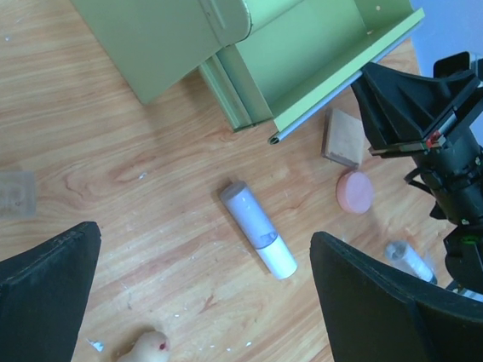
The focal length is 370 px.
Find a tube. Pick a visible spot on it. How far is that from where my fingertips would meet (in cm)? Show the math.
Where the fingertips would meet: at (204, 235), depth ≈ 14.9 cm
Tube: at (238, 198), depth ≈ 37.7 cm
Forward = object depth - fingertip depth = 37.7 - 14.9 = 22.8 cm
Right of the fingertips ≈ 3.4 cm
Down from the fingertips ≈ -0.9 cm
Straight-line distance = √(forward² + right² + down²) = √(22.8² + 3.4² + (-0.9)²) = 23.1 cm
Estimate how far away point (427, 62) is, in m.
0.666
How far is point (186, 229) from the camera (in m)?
0.376
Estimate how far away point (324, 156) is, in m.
0.475
